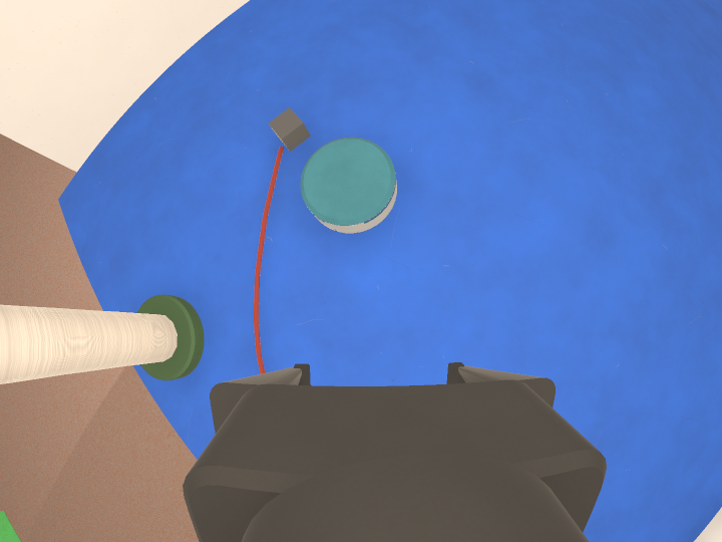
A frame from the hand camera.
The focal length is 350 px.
What's the length of the vector from the cube @ (290, 128) to the can @ (349, 185)?
Somewhere around 9.2 cm.

What's the length of the vector from the surface at (75, 465) to the surface at (29, 481)?
Somewhere around 70.9 cm.

What's the length of the vector from the surface at (365, 257) to the surface at (161, 515)?
Somewhere around 155.3 cm.

What's the length of the vector from the surface at (504, 103) to the surface at (256, 82)?
Somewhere around 28.6 cm.

Depth of the surface at (29, 481) from the viewer?
About 122.2 cm.

What depth would a depth sensor at the camera report for the can @ (349, 185)?
The can @ (349, 185) sits about 29.7 cm away.

Give me the range from the camera to the surface at (365, 257).
The depth is 32.2 cm.

What's the depth to the cube @ (290, 128)?
Estimated at 32.3 cm.

